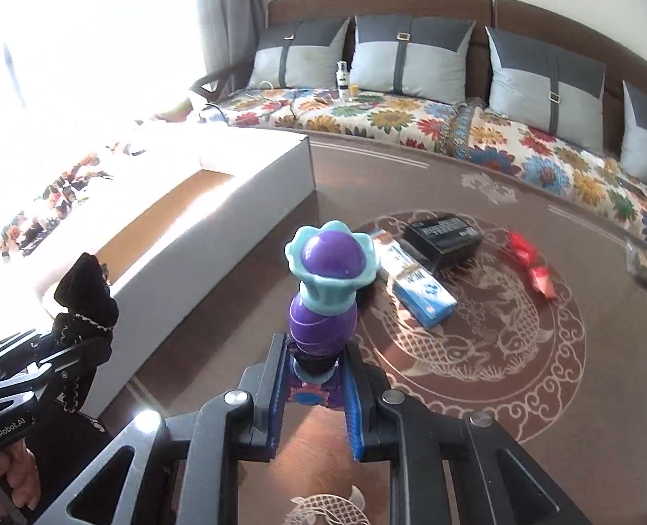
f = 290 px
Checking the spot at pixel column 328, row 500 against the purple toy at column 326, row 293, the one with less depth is the purple toy at column 326, row 293.
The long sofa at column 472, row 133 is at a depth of 78.9 cm.
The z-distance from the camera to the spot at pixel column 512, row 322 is 27.9 cm.
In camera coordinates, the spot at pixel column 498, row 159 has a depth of 68.8 cm.
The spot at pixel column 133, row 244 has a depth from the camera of 43.9 cm.
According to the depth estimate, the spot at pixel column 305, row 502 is 18.4 cm from the camera.
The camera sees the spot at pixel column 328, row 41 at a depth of 115.1 cm.
